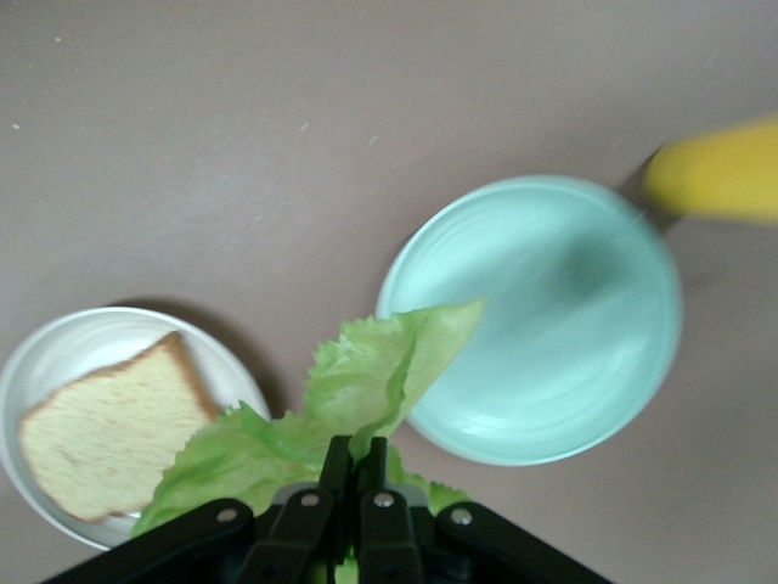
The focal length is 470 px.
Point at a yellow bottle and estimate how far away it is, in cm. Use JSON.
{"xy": [720, 175], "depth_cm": 23.6}
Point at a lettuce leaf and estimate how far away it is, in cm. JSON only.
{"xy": [371, 374], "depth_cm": 16.2}
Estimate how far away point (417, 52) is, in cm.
30.2
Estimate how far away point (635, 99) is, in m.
0.304
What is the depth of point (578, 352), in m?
0.336
